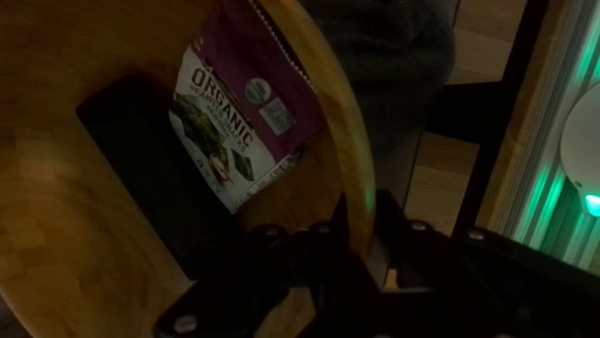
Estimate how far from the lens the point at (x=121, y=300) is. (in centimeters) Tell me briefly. 23.5 centimeters from the camera.
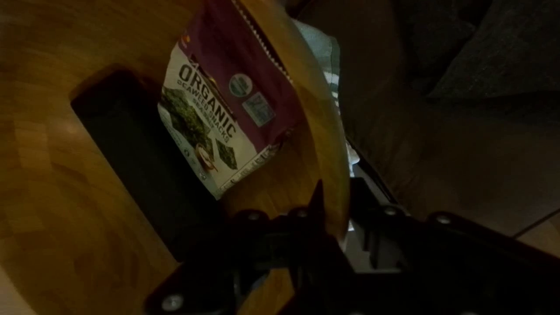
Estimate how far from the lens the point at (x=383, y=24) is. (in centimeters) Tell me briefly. 52.9 centimeters from the camera.
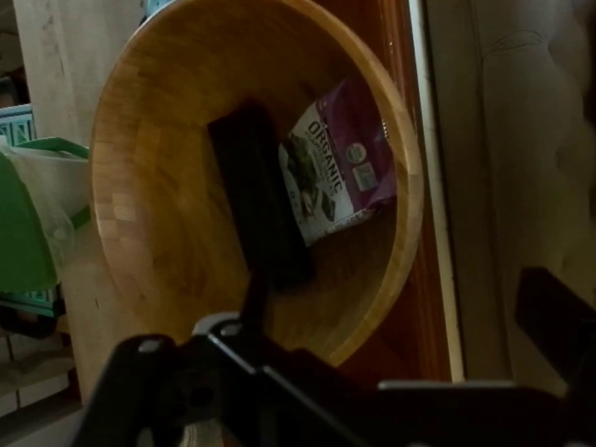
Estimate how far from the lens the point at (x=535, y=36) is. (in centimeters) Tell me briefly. 64.1 centimeters from the camera.
